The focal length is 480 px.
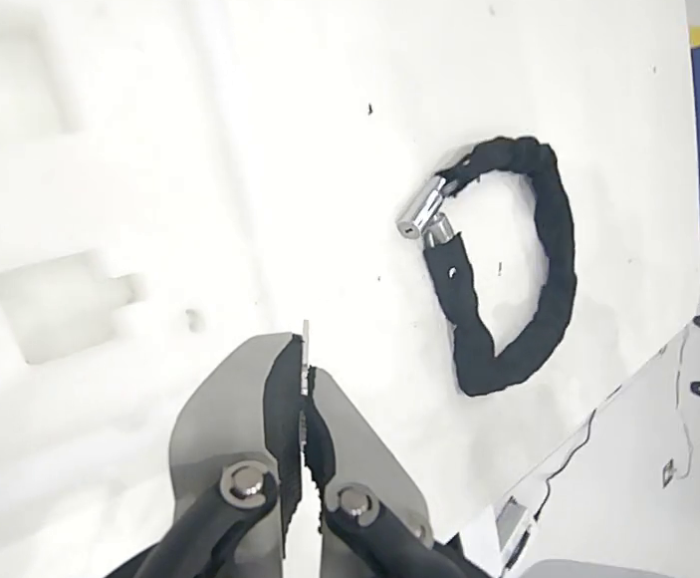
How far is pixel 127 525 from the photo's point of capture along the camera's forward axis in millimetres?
224

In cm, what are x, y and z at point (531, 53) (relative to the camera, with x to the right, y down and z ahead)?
(16.0, -20.7, 47.3)

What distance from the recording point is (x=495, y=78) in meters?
0.438

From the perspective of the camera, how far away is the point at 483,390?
1.284ft

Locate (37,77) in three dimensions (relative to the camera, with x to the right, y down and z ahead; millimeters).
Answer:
(-122, -84, 187)

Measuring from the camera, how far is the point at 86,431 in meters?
0.213

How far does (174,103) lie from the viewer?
23.2cm

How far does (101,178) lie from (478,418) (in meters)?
0.349

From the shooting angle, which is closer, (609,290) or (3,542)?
(3,542)

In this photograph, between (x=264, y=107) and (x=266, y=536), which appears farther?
(x=264, y=107)

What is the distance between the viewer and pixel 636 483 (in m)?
2.200

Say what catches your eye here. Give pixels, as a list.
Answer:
- key (307, 340)

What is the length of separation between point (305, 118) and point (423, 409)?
226 millimetres

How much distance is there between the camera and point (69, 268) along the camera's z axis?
0.627ft

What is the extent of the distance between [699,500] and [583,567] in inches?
122.00

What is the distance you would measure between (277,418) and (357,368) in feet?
0.749

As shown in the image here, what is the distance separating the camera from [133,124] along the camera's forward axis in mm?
211

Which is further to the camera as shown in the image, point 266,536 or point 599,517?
point 599,517
